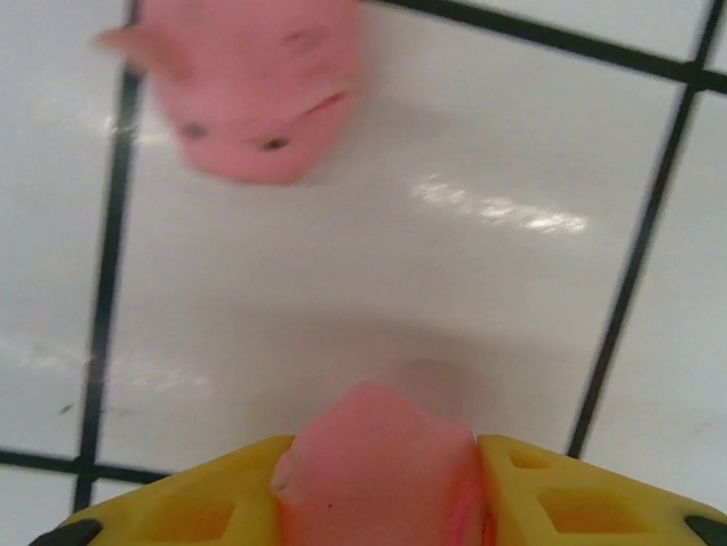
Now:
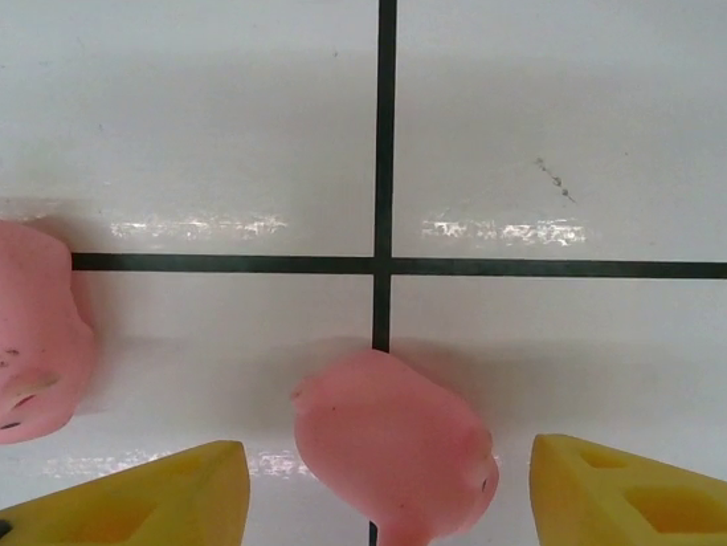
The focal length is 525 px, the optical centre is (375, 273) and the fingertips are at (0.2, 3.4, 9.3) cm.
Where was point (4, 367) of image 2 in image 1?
[300, 53]
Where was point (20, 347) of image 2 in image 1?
[326, 31]
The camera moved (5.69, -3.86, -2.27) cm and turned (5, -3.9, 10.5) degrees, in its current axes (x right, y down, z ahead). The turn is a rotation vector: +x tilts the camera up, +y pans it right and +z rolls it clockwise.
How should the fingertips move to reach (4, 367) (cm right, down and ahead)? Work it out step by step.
Match in image 1: (300, 53)
Lens distortion: small
Corrected for the turn = (300, 53) rotated by (-5, 3.9, -10.5) degrees = (305, 120)
Disparity in x = 305 − 4 = 301 px
Pixels from centre = 305 − 375 = -70 px
Depth = (focal length × move right − pixels from centre × move ahead) / disparity = (525 × 5.69 − (-70) × (-2.27)) / 301 = (2987.25 − 158.9) / 301 = 2828.35 / 301 = 9.4 cm
Right of the camera = (x − centre x) × depth / focal length = (4 − 375) × 9.4 / 525 = -6.6 cm
Down from the camera = (y − centre y) × depth / focal length = (367 − 273) × 9.4 / 525 = 1.7 cm
Offset = (right, down, depth) − fingertips = (-6.6, 1.7, 9.4) − (0.2, 3.4, 9.3) = (-6.8, -1.7, 0.1) cm
Between the fingers? no
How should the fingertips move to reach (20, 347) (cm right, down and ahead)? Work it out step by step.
Match in image 1: (326, 31)
Lens distortion: small
Corrected for the turn = (326, 31) rotated by (-5, 3.9, -10.5) degrees = (325, 95)
Disparity in x = 325 − 20 = 305 px
Pixels from centre = 325 − 375 = -50 px
Depth = (focal length × move right − pixels from centre × move ahead) / disparity = (525 × 5.69 − (-50) × (-2.27)) / 305 = (2987.25 − 113.5) / 305 = 2873.75 / 305 = 9.4 cm
Right of the camera = (x − centre x) × depth / focal length = (20 − 375) × 9.4 / 525 = -6.4 cm
Down from the camera = (y − centre y) × depth / focal length = (347 − 273) × 9.4 / 525 = 1.3 cm
Offset = (right, down, depth) − fingertips = (-6.4, 1.3, 9.4) − (0.2, 3.4, 9.3) = (-6.6, -2.1, 0.1) cm
Between the fingers? no
